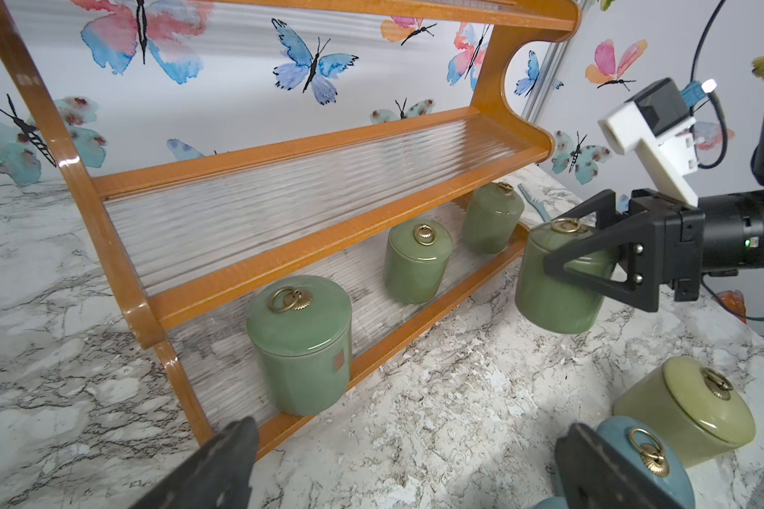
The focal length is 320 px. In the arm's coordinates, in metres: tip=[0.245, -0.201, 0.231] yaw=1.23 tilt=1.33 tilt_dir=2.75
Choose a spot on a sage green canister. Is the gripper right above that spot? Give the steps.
Sage green canister: pixel (684, 398)
Spot straight below the gripper: below the image
Offset right in the image: about 0.287 m
Offset up in the image: about 0.101 m
Image right, in the arm's axes = (cos(yaw), sin(yaw)) = (cos(1.23), sin(1.23)) = (0.334, 0.942)
Image up, in the arm's axes = (-sin(yaw), cos(yaw)) = (-0.942, 0.334)
Move = offset right * image right + offset up * image up = 0.287 * (0.334, 0.942) + 0.101 * (-0.942, 0.334) = (0.001, 0.304) m
Target = tip + move = (0.245, -0.201) + (0.001, 0.304) = (0.246, 0.103) m
Distance to move = sqrt(0.001^2 + 0.304^2) = 0.304 m
Lined up (within 0.02 m)? 0.304 >= 0.02, so no
